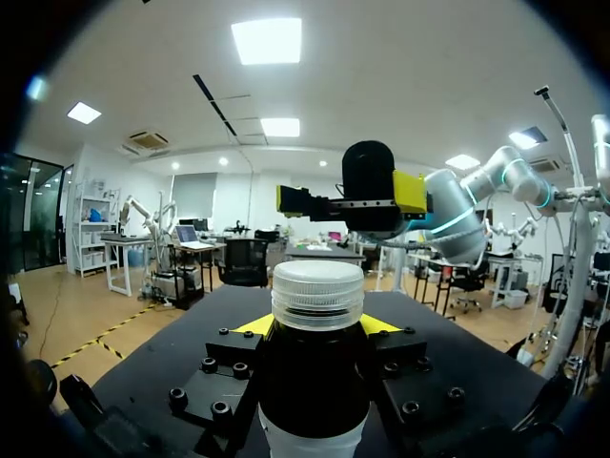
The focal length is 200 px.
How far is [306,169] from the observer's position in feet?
14.420

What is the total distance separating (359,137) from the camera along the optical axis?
2.860 meters

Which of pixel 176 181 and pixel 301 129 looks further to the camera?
pixel 176 181

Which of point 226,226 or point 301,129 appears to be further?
point 226,226

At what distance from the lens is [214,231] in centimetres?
447.7

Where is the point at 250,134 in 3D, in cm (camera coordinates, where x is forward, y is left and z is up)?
(280.5, 96.8, 161.1)

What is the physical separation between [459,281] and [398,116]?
101.69 inches

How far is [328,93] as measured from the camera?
181.3 cm

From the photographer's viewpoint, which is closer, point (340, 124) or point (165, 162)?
point (340, 124)

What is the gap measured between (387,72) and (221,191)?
4.286 metres

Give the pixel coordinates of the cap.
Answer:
(316, 295)

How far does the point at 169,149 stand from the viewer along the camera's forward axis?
2900 mm

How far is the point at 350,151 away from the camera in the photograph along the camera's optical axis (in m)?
0.248

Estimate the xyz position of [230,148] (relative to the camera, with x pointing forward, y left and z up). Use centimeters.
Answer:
(314.3, 144.1, 155.4)

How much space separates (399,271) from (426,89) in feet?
8.558

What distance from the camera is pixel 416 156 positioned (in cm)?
330.0

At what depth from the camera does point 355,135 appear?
279.8 centimetres

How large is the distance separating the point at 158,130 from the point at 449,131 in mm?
4321
